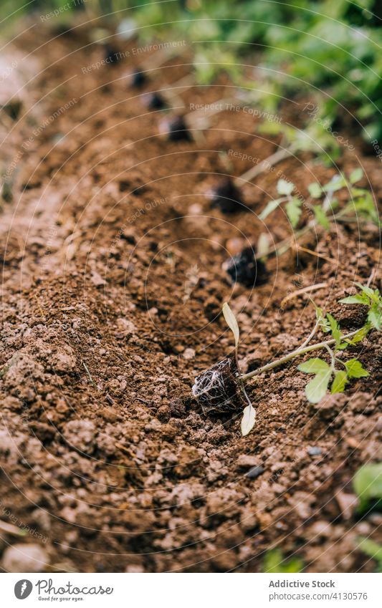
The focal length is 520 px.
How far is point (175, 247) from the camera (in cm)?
46.7
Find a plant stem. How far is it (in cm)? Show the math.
Location: (293, 355)
Edges: (240, 377), (357, 329)
Apparent size = sqrt((357 - 240)^2 + (377 - 329)^2) = 126 px
Actual size: about 8.9 cm
Distance = focal length * actual size / apparent size = 520 * 8.9 / 126 = 36.7 cm
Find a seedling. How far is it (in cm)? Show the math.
Location: (325, 374)
Edges: (199, 401), (380, 325)
Apparent size = sqrt((380 - 199)^2 + (401 - 325)^2) = 196 px
Actual size: about 13.5 cm
Distance = focal length * actual size / apparent size = 520 * 13.5 / 196 = 35.8 cm
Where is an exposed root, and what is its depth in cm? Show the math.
Location: (219, 388)
Edges: (212, 412), (227, 357)
Apparent size = sqrt((227 - 212)^2 + (412 - 357)^2) = 57 px
Actual size: about 4.0 cm
Distance = focal length * actual size / apparent size = 520 * 4.0 / 57 = 36.5 cm
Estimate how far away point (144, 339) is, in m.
0.40
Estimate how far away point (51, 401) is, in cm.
34.3
